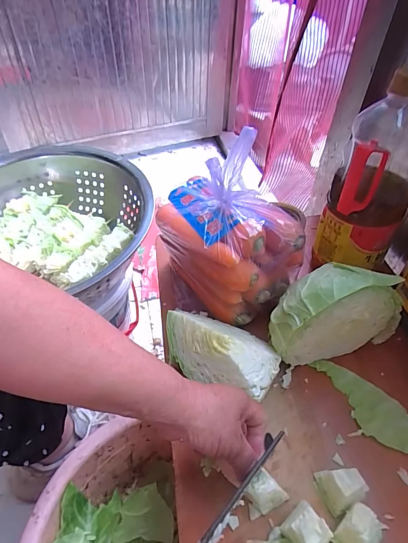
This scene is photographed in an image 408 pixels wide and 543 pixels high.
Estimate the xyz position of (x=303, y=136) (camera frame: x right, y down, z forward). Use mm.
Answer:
(447, -606, 1603)

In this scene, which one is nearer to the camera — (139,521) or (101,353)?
(101,353)

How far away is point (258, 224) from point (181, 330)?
0.527 feet

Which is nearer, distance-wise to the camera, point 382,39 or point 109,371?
point 109,371

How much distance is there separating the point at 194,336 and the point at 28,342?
0.730 ft

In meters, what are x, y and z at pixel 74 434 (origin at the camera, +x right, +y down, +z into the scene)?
(-0.201, 0.254, 0.537)

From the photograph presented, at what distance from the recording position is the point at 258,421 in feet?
1.177

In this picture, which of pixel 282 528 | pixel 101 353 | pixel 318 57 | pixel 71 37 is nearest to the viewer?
pixel 101 353

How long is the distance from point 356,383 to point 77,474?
0.394 metres

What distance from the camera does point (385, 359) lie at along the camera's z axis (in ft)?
1.526

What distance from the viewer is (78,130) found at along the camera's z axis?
140.5cm

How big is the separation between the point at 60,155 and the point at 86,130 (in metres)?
0.850

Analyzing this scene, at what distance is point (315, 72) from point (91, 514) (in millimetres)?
1660

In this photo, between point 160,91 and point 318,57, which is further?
point 318,57

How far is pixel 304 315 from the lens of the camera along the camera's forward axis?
0.383 m

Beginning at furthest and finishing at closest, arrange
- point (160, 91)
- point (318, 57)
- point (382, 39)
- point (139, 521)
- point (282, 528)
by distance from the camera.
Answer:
point (318, 57)
point (160, 91)
point (382, 39)
point (139, 521)
point (282, 528)

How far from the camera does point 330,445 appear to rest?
1.289 ft

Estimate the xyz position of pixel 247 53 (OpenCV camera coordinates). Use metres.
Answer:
(0.170, -0.848, 1.406)

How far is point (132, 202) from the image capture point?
62.7 cm

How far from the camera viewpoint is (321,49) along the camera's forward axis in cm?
139.9

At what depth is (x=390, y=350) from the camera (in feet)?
1.558

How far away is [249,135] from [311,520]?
0.379m

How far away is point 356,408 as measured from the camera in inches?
16.51
